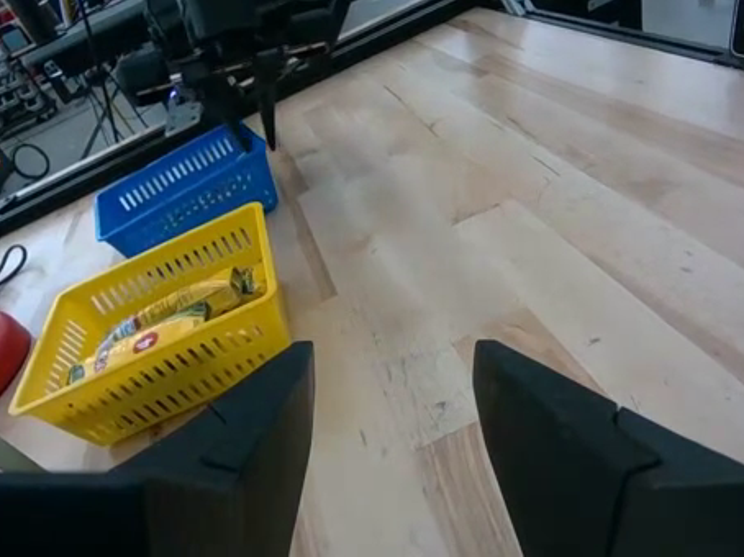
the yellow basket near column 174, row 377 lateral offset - left: 4 inches
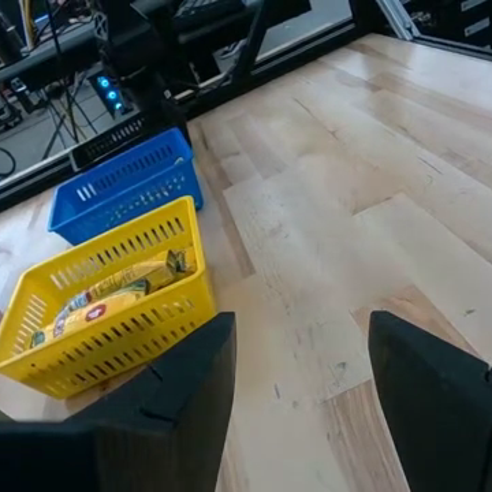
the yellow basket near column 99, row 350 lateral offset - left: 5 inches
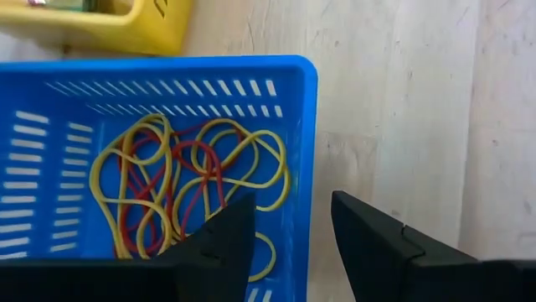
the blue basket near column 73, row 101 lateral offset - left: 5 inches
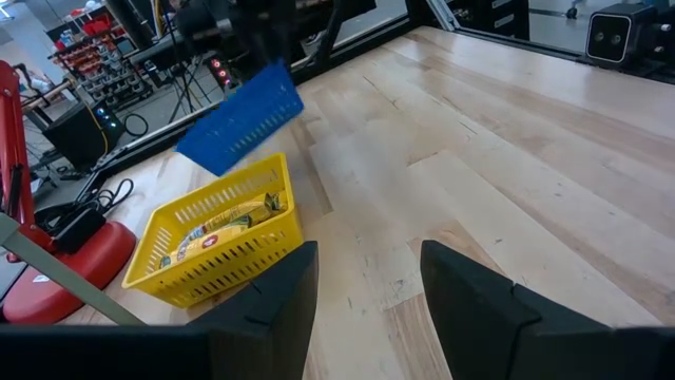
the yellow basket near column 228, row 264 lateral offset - left: 4 inches
